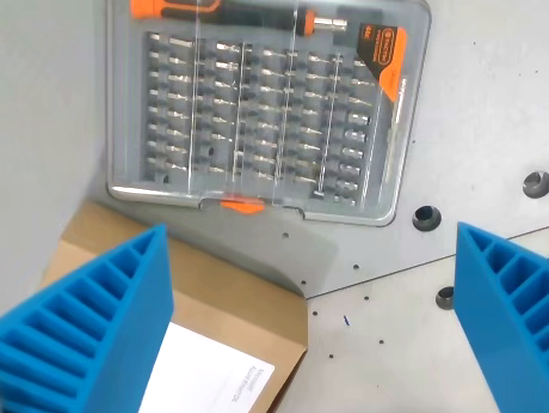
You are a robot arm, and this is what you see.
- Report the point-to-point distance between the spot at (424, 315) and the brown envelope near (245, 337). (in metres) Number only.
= 0.134
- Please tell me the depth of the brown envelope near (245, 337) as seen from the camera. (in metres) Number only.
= 0.417
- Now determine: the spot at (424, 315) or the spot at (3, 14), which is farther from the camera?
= spot at (424, 315)
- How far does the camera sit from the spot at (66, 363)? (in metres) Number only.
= 0.109
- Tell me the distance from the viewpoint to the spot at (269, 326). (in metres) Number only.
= 0.422
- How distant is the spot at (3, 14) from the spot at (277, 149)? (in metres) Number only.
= 0.168
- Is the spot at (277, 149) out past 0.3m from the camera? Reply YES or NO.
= YES
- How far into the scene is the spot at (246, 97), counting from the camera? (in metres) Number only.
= 0.409
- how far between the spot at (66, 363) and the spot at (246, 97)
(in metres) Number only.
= 0.311
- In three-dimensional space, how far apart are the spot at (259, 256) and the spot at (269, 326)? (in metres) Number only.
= 0.059
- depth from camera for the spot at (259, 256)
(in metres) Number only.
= 0.467
